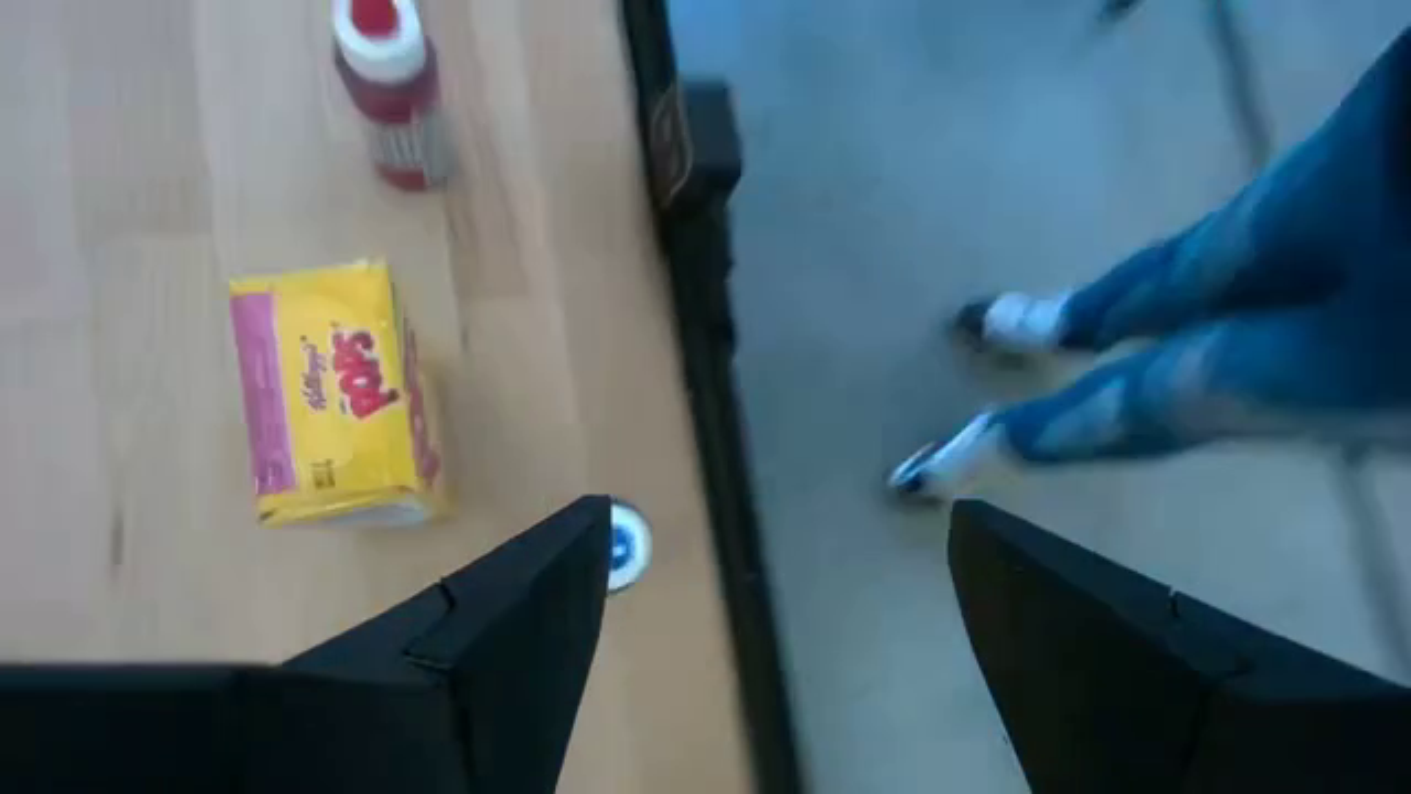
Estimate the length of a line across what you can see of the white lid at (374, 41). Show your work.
True size: about 2.8 cm
Opposite edges: (336, 41), (424, 41)
Size in the image = 424 - 336 = 88 px
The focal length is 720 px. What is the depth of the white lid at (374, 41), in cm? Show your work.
Depth = focal length * true size / size in the image = 720 * 2.8 / 88 = 22.9 cm
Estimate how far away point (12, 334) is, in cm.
27.6
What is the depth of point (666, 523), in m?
0.337
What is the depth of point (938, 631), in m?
1.277
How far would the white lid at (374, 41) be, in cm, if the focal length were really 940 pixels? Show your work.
Depth = focal length * true size / size in the image = 940 * 2.8 / 88 = 29.9 cm
